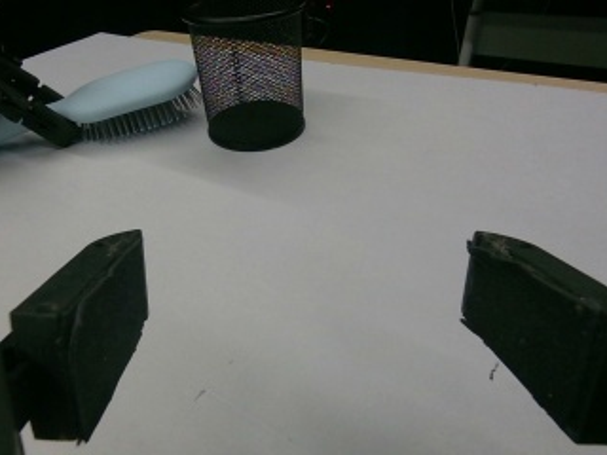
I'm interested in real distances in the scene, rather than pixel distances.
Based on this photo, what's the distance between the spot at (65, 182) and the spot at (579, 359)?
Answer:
32.5cm
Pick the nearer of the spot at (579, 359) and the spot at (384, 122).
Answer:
the spot at (579, 359)
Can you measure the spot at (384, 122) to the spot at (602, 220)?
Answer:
16.8cm
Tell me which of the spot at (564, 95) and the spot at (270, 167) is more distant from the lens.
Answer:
the spot at (564, 95)
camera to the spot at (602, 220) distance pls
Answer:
25.2cm
